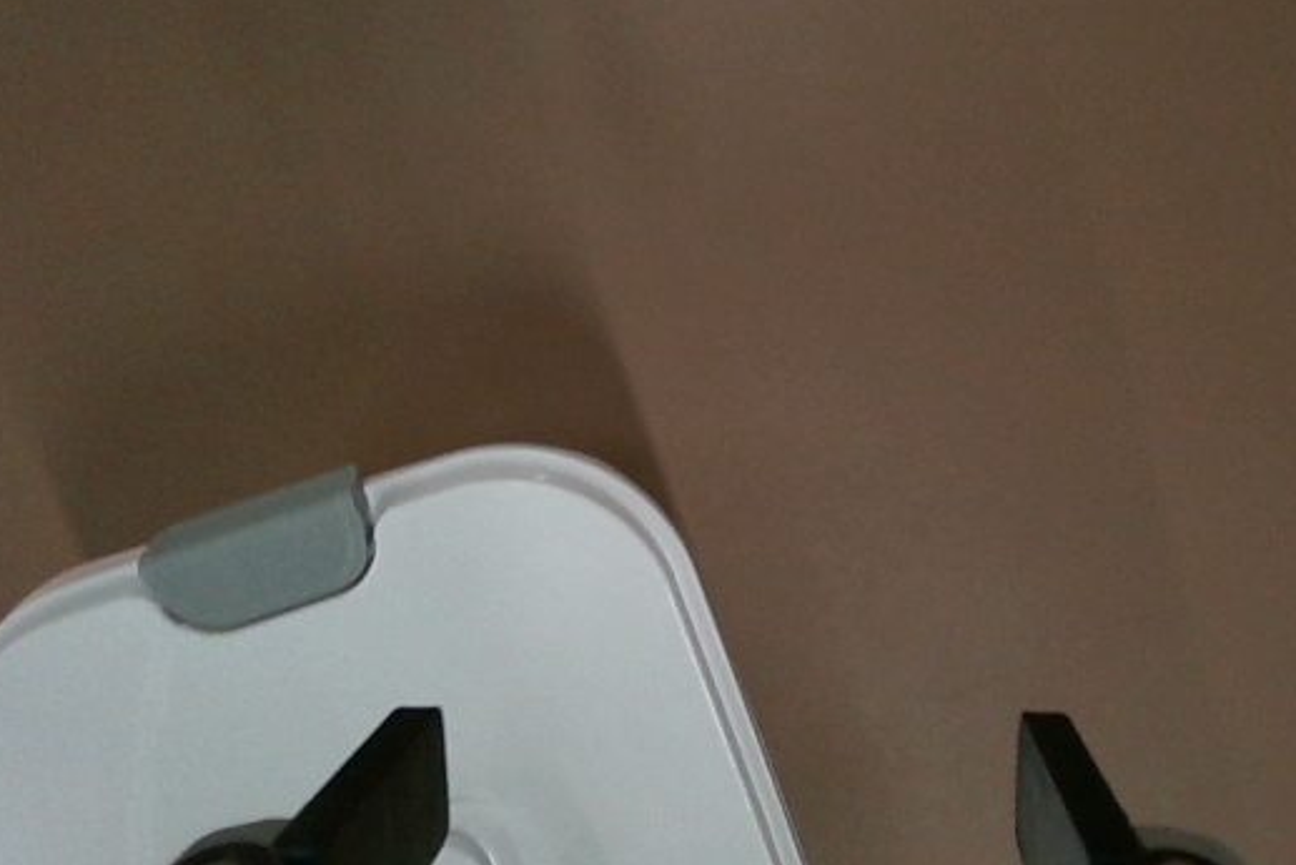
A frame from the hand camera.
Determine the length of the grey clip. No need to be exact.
7 centimetres
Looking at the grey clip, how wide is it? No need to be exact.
4 centimetres
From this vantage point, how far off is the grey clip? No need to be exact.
29 centimetres
